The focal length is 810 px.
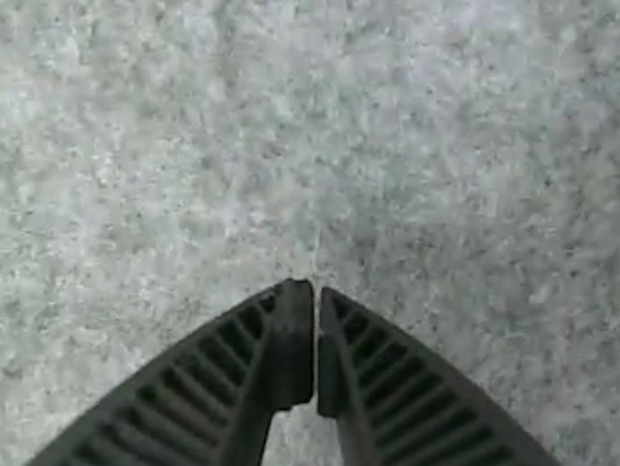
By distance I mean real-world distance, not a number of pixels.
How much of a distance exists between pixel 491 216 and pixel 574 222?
0.01 meters

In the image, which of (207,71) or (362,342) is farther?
(207,71)

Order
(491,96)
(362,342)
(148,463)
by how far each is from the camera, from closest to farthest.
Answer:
(148,463) < (362,342) < (491,96)

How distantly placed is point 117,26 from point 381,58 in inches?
1.88

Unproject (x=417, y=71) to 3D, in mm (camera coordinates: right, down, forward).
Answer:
(19, -28, 139)

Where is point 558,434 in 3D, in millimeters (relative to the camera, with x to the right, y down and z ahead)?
(41, 33, 134)

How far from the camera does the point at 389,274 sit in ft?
0.45

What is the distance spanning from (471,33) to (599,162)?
3.1 cm

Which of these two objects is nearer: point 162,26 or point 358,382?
point 358,382

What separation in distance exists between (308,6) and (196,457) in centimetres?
8.1

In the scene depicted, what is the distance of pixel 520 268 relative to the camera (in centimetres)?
13.5

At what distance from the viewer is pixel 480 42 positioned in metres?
0.14

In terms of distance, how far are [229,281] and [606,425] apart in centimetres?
6.7

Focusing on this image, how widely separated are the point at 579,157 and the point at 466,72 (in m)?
0.02

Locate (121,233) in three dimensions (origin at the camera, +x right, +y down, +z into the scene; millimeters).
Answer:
(-33, 0, 145)

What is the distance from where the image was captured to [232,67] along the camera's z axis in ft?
0.47

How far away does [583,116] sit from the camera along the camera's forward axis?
0.442 ft

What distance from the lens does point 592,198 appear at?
134mm

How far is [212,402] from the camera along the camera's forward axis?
0.342 ft

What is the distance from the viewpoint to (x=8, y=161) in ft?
0.48

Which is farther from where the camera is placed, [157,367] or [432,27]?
[432,27]

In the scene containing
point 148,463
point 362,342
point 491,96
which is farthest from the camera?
point 491,96

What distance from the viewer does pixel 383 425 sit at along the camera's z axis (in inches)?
3.93
